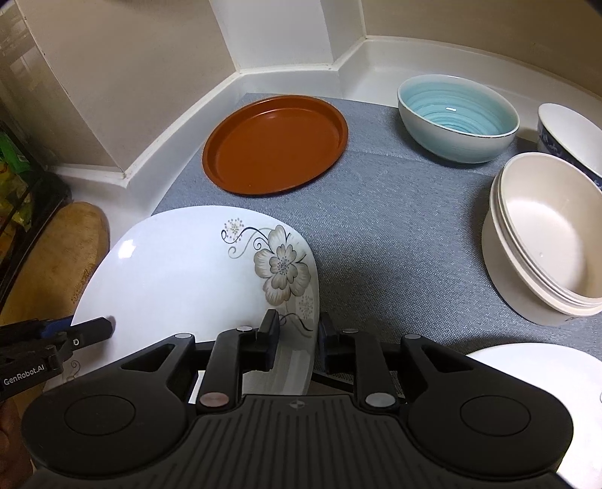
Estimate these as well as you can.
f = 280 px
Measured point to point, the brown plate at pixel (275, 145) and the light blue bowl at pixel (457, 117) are 7.6 inches apart.
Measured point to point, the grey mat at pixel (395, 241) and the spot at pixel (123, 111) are 11.2 inches apart.
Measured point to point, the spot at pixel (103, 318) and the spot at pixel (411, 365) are 8.1 inches apart.
